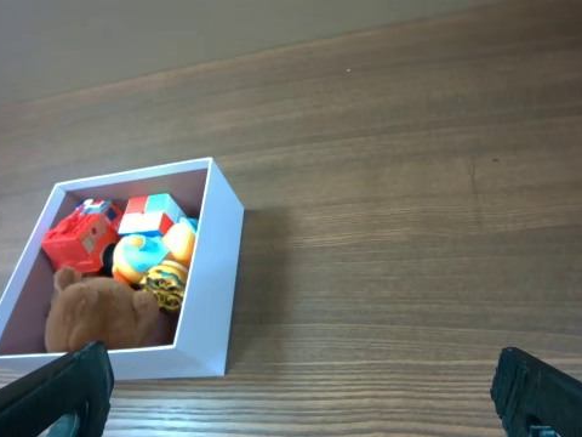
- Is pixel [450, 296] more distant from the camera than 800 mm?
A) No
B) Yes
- A)
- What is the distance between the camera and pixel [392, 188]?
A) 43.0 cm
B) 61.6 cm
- A)
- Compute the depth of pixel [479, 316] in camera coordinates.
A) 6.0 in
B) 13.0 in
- B)
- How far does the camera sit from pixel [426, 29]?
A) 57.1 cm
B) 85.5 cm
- A)
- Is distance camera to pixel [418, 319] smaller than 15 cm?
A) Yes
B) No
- B)
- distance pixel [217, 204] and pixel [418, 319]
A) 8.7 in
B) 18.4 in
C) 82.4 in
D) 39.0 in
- A)
